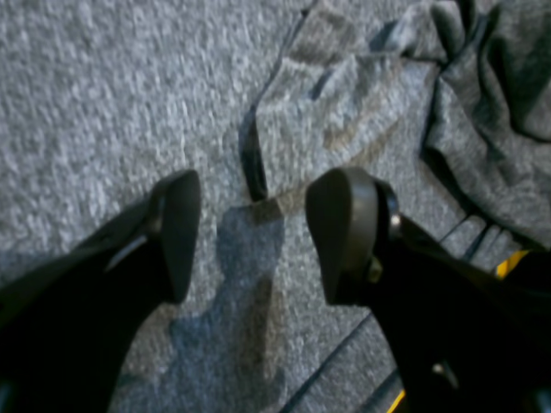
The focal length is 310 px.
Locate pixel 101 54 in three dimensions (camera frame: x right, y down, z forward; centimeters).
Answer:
(-6.1, -5.3, 10.8)

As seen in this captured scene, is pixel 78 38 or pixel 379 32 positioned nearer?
pixel 78 38

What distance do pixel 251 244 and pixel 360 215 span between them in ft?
0.237

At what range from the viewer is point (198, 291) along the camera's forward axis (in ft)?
0.432

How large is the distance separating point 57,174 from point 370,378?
0.586 ft

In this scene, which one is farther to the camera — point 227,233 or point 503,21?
point 503,21

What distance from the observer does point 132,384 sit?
11.8 centimetres

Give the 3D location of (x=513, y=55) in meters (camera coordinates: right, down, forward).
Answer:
(0.154, -0.098, 0.203)

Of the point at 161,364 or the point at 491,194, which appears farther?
the point at 491,194

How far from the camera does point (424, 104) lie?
20.9 cm

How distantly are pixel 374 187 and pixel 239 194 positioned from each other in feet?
0.227

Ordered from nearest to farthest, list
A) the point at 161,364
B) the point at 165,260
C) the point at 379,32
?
the point at 165,260 → the point at 161,364 → the point at 379,32

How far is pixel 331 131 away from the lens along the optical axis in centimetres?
14.5

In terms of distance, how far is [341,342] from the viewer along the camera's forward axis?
180 mm

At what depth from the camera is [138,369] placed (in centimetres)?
11.9

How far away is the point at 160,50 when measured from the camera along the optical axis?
0.386 feet

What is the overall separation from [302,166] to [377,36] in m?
0.101

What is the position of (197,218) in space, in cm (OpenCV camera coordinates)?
(-2.8, 0.4, 11.0)

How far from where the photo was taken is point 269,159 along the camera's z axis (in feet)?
0.426

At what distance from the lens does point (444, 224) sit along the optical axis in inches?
9.03

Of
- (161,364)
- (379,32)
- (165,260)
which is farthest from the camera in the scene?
(379,32)

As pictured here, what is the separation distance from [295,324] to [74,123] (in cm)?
13.2

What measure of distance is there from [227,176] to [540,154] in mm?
300
